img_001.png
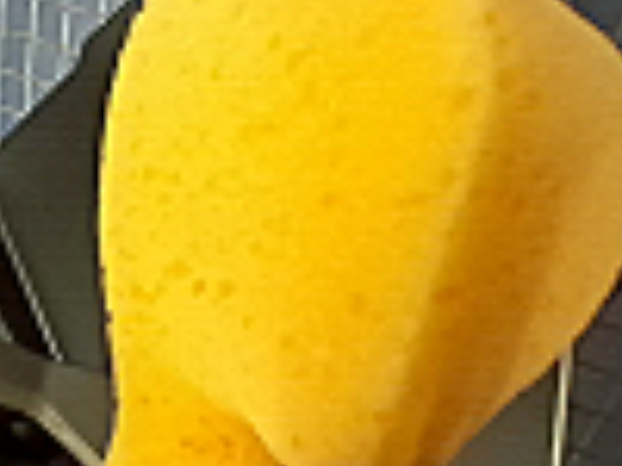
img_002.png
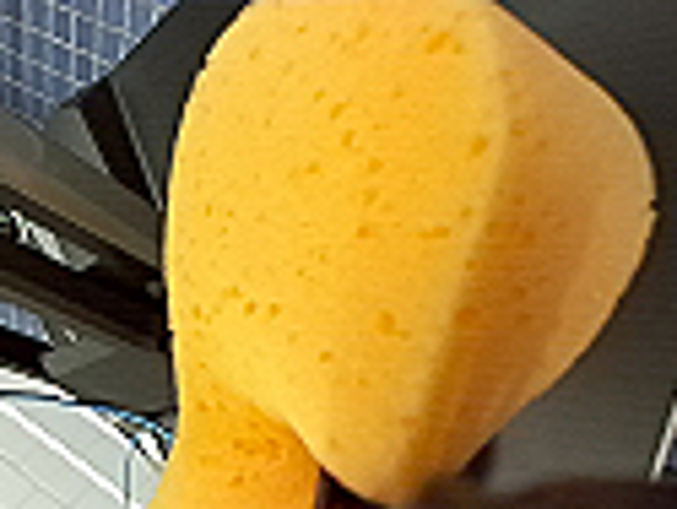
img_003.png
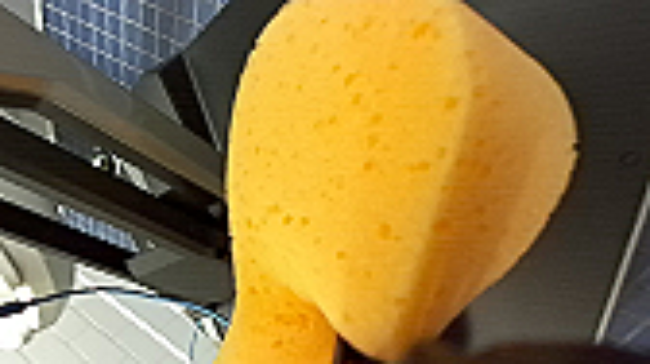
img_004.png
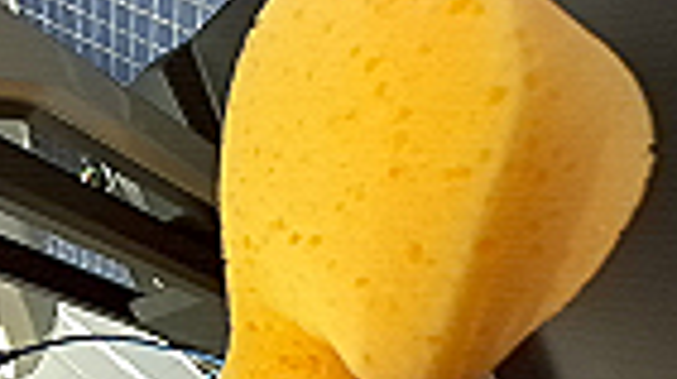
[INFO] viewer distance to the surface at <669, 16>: 21.3 cm.
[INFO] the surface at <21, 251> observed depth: 23.5 cm.
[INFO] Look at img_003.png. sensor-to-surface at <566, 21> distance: 21.2 cm.
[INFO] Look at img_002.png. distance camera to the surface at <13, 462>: 92.7 cm.
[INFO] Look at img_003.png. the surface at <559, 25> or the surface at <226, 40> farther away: The surface at <226, 40>.
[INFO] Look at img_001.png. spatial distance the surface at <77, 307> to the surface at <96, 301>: 2.5 cm.
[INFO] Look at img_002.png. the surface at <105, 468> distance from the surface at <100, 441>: 6.0 cm.
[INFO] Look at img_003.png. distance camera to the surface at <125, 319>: 100.5 cm.
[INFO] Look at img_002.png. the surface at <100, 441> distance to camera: 97.9 cm.
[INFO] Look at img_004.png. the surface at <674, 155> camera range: 22.6 cm.
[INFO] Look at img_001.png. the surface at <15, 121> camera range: 71.2 cm.
